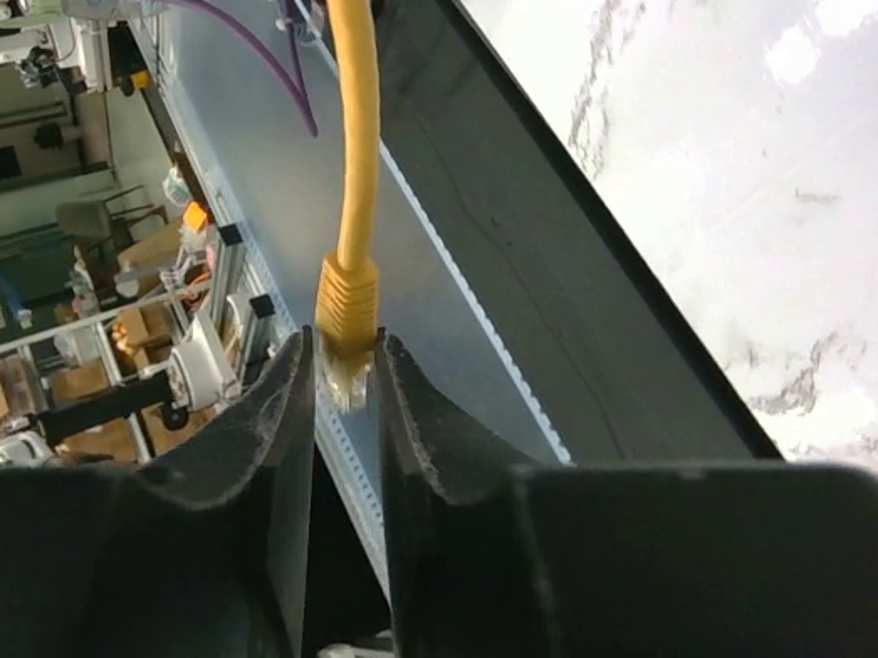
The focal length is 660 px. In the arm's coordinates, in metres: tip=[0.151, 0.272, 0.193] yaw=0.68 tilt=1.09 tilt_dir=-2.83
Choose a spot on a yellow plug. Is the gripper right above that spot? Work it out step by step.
Yellow plug: at (346, 314)
Where the gripper would land: (803, 181)
Error right in the image ≈ 0.007 m (as if seen from straight overhead; perspective puts the point's pixel left of the landing spot)
Error up in the image ≈ 0.015 m (as if seen from straight overhead; perspective puts the point's pixel below the landing spot)
Image right, in the arm's axes = (cos(yaw), sin(yaw)) = (cos(0.68), sin(0.68)) = (0.778, 0.629)
Image up, in the arm's axes = (-sin(yaw), cos(yaw)) = (-0.629, 0.778)
Move = error right · image right + error up · image up = 0.007 · (0.778, 0.629) + 0.015 · (-0.629, 0.778) = (-0.004, 0.016) m
New position = tip + move = (0.151, 0.272) + (-0.004, 0.016) = (0.147, 0.288) m
Length of the move = √((-0.004)² + 0.016²) = 0.016 m
Lined up (within 0.02 m)? 0.016 < 0.02, so yes
